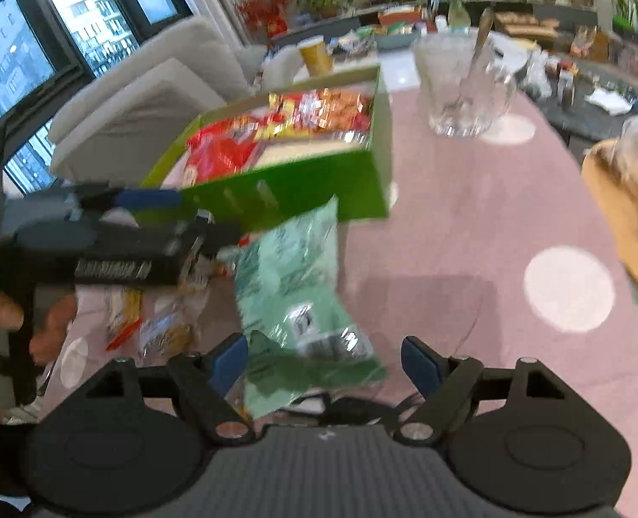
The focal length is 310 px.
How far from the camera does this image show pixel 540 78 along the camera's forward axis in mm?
563

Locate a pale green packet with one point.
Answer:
[291, 288]

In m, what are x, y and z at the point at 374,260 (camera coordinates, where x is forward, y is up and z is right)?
(0.227, -0.001, 0.041)

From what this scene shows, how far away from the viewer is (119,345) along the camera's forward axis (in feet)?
0.88

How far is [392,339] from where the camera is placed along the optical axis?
18.5 centimetres

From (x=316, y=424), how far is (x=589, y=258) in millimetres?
215

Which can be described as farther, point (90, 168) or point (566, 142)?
point (90, 168)

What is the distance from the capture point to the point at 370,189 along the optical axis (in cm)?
22.8

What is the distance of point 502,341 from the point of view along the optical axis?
157 mm

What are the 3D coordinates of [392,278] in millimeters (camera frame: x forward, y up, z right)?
(212, -13, 51)

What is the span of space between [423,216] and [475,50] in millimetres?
164

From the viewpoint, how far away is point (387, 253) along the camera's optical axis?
227mm

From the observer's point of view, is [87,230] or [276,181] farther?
[276,181]

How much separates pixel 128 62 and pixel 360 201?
0.67 metres

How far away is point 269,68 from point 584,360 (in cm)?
97.7

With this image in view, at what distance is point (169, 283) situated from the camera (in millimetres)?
128

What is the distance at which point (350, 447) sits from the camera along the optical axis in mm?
51

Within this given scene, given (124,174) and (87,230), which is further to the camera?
(124,174)
